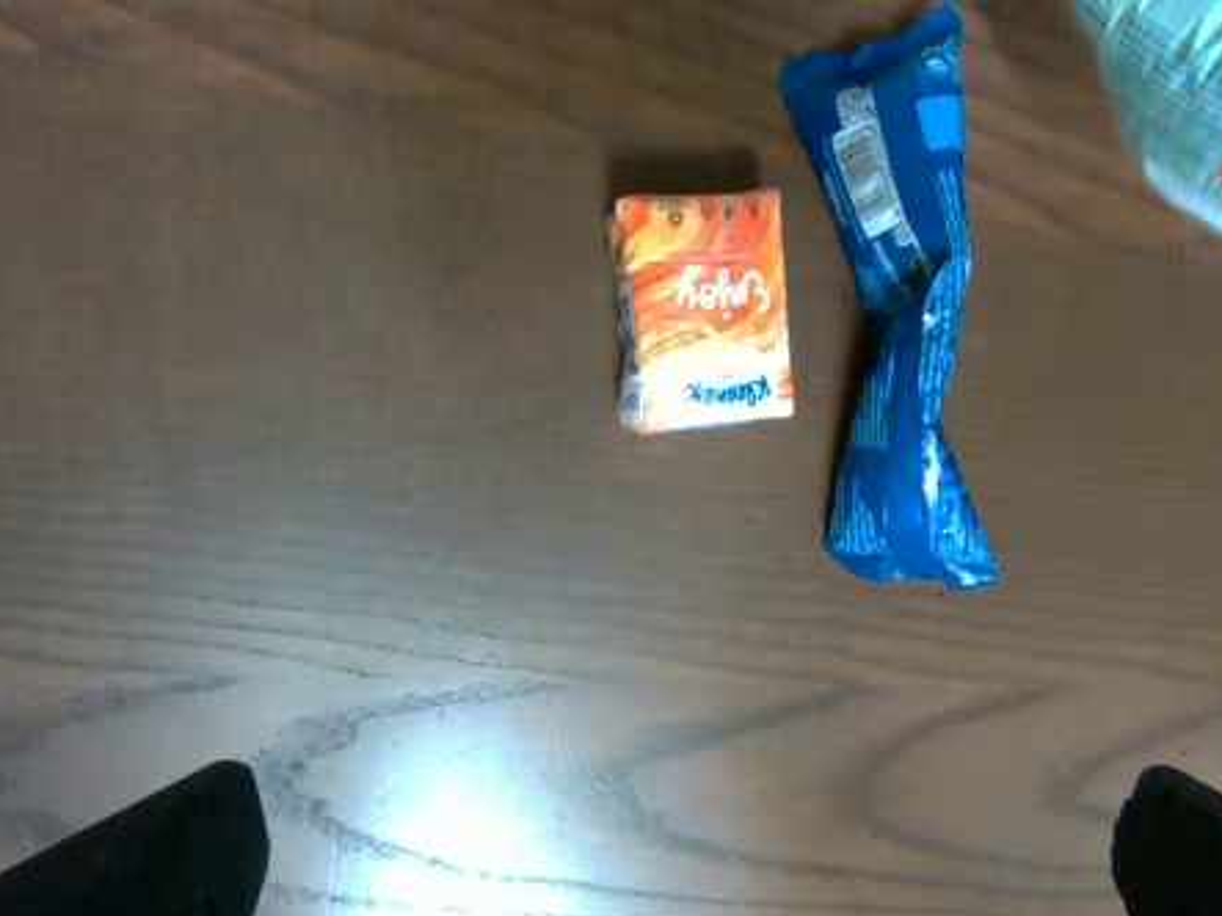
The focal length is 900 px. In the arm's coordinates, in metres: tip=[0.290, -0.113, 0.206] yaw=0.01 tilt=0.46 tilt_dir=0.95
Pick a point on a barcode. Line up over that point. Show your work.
Barcode: at (864, 169)
Spot straight below the gripper: (503, 541)
Gap right in the picture ≈ 0.114 m
Gap up in the picture ≈ 0.124 m
Picture right, in the arm's axes = (cos(yaw), sin(yaw)) = (cos(0.01), sin(0.01)) = (1.000, 0.010)
Picture up, in the arm's axes = (-sin(yaw), cos(yaw)) = (-0.010, 1.000)
Move = gap right × picture right + gap up × picture up = 0.114 × (1.000, 0.010) + 0.124 × (-0.010, 1.000) = (0.113, 0.125) m
Target = tip + move = (0.290, -0.113) + (0.113, 0.125) = (0.403, 0.012) m
Distance to move = √(0.113² + 0.125²) = 0.169 m
Lined up already (within 0.02 m)? 0.169 ≥ 0.02, so no
